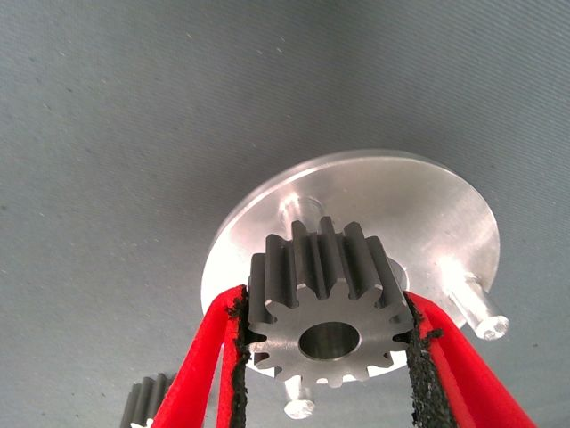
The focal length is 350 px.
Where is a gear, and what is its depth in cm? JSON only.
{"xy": [329, 311], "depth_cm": 8.0}
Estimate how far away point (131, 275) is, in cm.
14.5
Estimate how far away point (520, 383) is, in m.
0.237
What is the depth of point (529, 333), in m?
0.205
